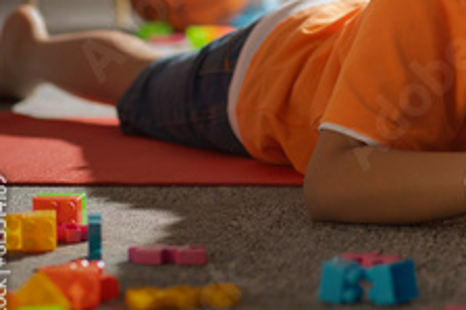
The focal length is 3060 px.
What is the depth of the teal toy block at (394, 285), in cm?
218.9
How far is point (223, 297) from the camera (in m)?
2.194
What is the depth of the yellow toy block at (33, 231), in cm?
234.5
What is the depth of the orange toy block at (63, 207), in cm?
241.9
